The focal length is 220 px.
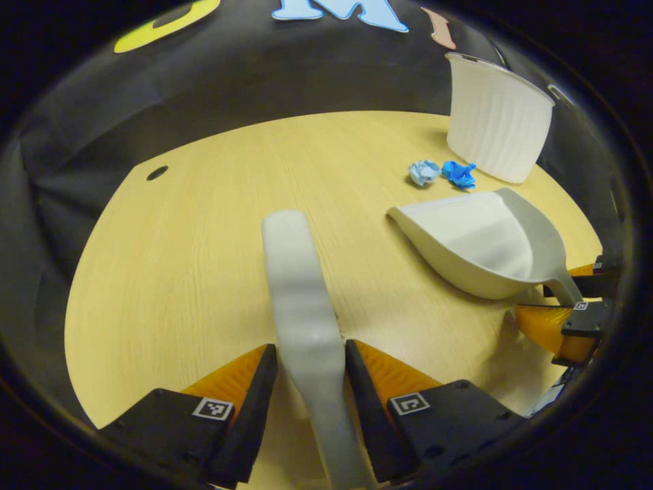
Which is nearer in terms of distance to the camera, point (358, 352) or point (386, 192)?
point (358, 352)

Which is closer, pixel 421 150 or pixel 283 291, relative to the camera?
pixel 283 291

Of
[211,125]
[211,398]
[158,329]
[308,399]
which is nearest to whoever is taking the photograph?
[211,398]

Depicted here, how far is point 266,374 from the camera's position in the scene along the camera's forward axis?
3.77 inches

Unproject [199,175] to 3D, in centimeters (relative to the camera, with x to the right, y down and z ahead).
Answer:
(-21.8, -14.0, 31.5)

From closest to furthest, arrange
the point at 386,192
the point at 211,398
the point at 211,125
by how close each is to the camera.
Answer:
the point at 211,398 → the point at 386,192 → the point at 211,125

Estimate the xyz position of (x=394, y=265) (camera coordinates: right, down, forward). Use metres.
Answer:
(0.066, 0.022, 0.202)

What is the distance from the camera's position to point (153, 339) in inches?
5.83

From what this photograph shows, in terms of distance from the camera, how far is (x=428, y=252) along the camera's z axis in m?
0.191

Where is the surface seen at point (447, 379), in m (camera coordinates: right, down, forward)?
(0.106, 0.126, 0.129)

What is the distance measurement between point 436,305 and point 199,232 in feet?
0.902

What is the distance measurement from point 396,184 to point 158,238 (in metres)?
0.339

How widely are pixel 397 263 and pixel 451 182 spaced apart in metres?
0.204

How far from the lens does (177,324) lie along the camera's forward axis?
162 millimetres

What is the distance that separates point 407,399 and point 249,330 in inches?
5.58

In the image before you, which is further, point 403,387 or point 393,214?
point 393,214

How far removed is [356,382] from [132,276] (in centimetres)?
28.4

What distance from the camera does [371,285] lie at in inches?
7.47

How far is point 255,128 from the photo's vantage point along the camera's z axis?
1.432ft

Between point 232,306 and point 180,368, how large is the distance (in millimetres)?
89

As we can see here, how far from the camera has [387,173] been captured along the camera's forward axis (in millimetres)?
299

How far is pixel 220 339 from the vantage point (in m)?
0.156

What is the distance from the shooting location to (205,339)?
0.155 m
